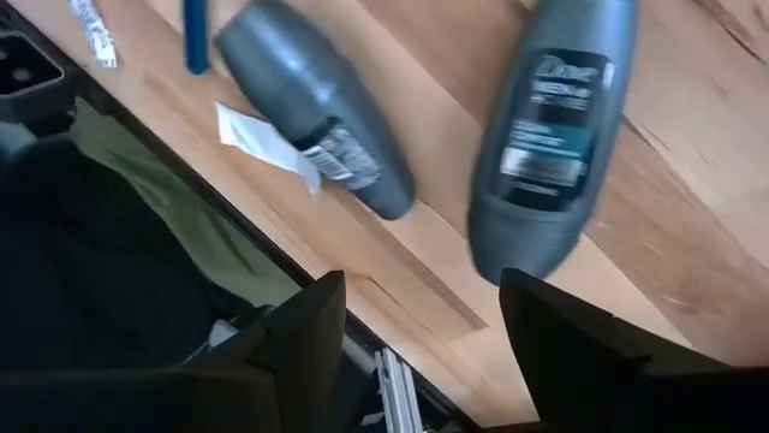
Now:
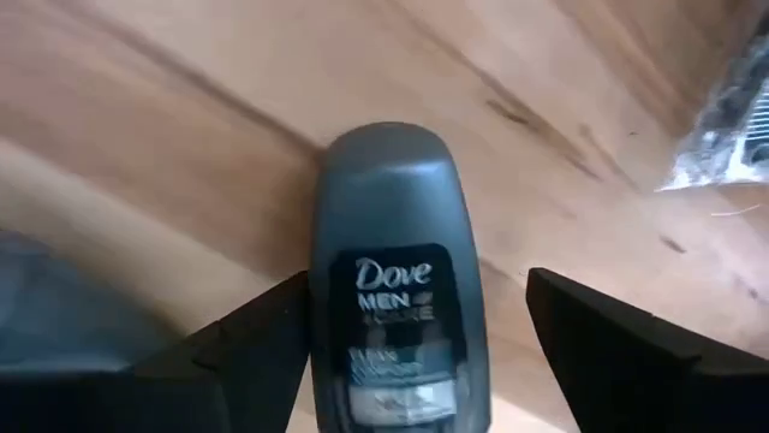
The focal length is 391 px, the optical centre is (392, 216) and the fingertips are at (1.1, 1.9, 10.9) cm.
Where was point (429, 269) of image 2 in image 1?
[594, 72]
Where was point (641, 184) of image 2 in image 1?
out of view
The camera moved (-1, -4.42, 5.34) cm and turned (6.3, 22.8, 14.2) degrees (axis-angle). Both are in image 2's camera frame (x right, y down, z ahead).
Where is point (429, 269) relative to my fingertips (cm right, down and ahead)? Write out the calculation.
Same point in image 1: (594, 72)
Lens distortion: small
With the camera's turn undone = (594, 72) rotated by (-6.3, -22.8, -14.2) degrees = (391, 109)
Shift in y = 109 - 269 = -160 px
Pixels from centre = 109 - 216 = -107 px
Depth = (focal length · move down - pixels from centre · move ahead) / shift = (391 · (-4.42) - (-107) · 5.34) / (-160) = (-1728.22 - (-571.38)) / (-160) = -1156.84 / (-160) = 7.2 cm
Right of the camera = (x - centre x) · depth / focal length = (429 - 392) · 7.2 / 391 = 0.7 cm
Down from the camera = (y - centre y) · depth / focal length = (269 - 216) · 7.2 / 391 = 1.0 cm
From the fingertips = (right, down, depth) - fingertips = (0.7, 1.0, 7.2) - (1.1, 1.9, 10.9) = (-0.4, -0.9, -3.7) cm
Between the fingers? no
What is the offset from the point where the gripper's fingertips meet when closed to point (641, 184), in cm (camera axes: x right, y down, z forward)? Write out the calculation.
Same point in image 1: out of view, so can't triangulate
Depth ≈ 10.6 cm
Right of the camera = (x - centre x) · depth / focal length = (641 - 392) · 10.6 / 391 = 6.8 cm
Down from the camera = (y - centre y) · depth / focal length = (184 - 216) · 10.6 / 391 = -0.9 cm
From the fingertips = (right, down, depth) - fingertips = (6.8, -0.9, 10.6) - (1.1, 1.9, 10.9) = (5.7, -2.8, -0.3) cm
Between the fingers? no
